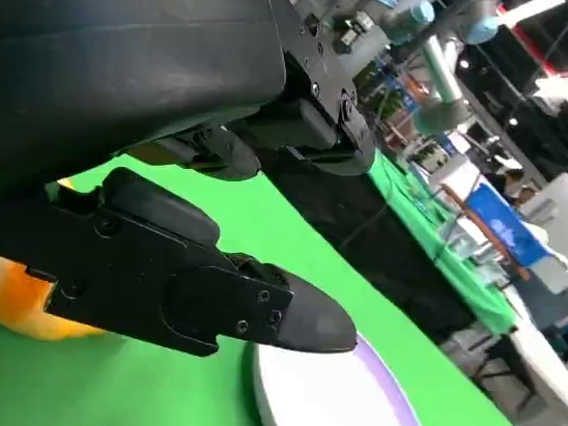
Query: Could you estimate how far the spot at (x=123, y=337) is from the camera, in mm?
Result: From the lens, the spot at (x=123, y=337) is about 238 millimeters away.
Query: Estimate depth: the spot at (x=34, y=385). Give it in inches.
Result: The spot at (x=34, y=385) appears at a camera distance of 7.3 inches.
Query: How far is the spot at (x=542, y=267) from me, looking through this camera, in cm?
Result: The spot at (x=542, y=267) has a depth from the camera of 128.9 centimeters.
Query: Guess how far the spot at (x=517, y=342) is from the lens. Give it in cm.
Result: Along the camera's viewing axis, the spot at (x=517, y=342) is 107.5 centimeters out.
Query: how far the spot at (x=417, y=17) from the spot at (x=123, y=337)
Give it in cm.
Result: Straight-line distance, the spot at (x=417, y=17) to the spot at (x=123, y=337): 154.0 centimeters.
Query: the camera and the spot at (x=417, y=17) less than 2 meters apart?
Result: yep
